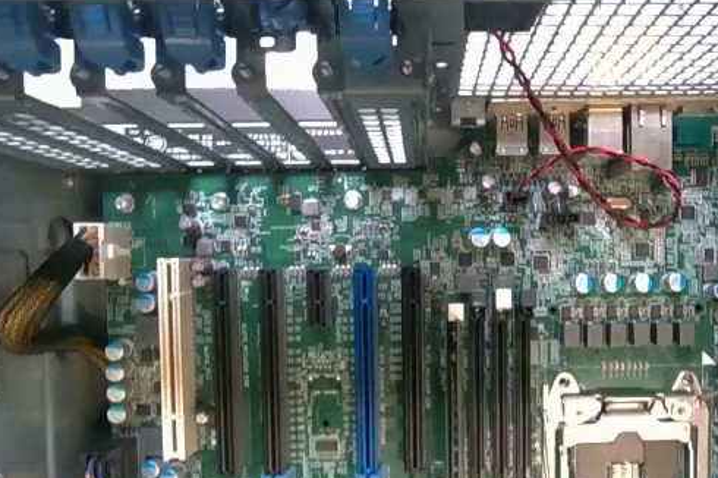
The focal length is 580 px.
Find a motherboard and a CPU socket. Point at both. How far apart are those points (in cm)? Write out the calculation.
Motherboard: pixel (346, 348), depth ≈ 25.7 cm
CPU socket: pixel (627, 453), depth ≈ 25.8 cm
Difference across the image ≈ 13.5 cm
Depth difference = 25.8 − 25.7 = 0.1 cm
Straight-line distance = √(difference across the image² + depth difference²) = √(13.5² + 0.1²) = 13.5 cm
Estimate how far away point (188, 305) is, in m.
0.25
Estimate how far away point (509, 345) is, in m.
0.26
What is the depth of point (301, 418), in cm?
25.7
